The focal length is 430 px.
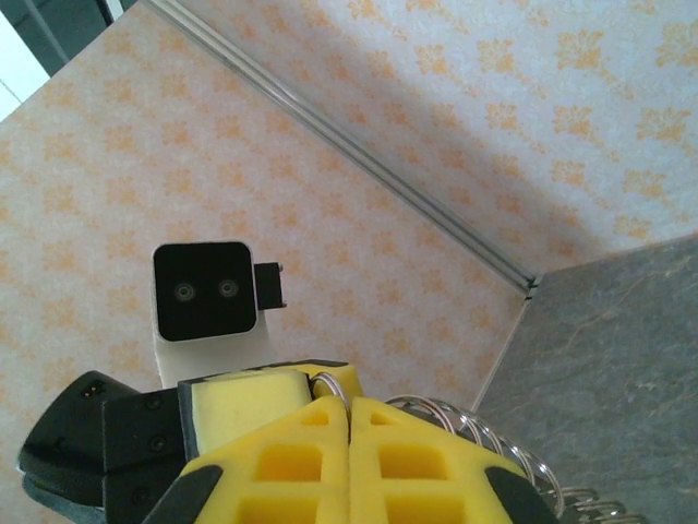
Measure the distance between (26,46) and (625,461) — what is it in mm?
2855

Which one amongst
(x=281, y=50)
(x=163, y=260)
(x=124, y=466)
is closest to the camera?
(x=124, y=466)

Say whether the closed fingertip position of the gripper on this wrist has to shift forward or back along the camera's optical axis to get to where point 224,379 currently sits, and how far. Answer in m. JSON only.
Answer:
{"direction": "forward", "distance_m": 0.020}

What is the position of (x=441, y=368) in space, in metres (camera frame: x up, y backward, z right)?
(-0.213, -0.824, 0.170)

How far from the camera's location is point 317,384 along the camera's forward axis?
4.21 inches

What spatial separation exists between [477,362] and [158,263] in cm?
77.1

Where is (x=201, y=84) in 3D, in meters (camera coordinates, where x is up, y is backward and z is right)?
(0.328, -0.801, -0.287)

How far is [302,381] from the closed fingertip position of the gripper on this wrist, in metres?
0.019

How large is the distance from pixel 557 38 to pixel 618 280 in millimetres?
356

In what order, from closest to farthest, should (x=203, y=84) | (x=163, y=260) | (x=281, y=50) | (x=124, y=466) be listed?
(x=124, y=466) → (x=163, y=260) → (x=281, y=50) → (x=203, y=84)

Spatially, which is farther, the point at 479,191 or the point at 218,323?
the point at 479,191

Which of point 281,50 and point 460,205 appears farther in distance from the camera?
point 460,205

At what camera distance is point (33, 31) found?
2.342m

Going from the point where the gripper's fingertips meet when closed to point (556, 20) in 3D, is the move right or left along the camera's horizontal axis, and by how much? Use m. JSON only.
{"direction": "right", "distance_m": 0.212}

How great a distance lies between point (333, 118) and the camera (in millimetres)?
826

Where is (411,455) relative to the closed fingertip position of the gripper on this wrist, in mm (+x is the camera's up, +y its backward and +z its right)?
(2, 22, 9)

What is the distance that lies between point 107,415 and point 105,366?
624 mm

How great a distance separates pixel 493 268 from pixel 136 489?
2.708ft

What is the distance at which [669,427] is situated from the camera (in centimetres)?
41.8

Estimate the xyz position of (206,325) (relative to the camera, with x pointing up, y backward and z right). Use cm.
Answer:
(-2.8, -18.0, -6.2)

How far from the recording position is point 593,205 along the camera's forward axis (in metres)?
0.621

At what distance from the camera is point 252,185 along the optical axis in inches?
31.23

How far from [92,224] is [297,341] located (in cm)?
40.0

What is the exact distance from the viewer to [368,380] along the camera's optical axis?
0.783 meters

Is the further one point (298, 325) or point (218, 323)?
point (298, 325)

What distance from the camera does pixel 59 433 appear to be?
8.06 inches

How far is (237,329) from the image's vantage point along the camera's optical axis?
7.30 inches
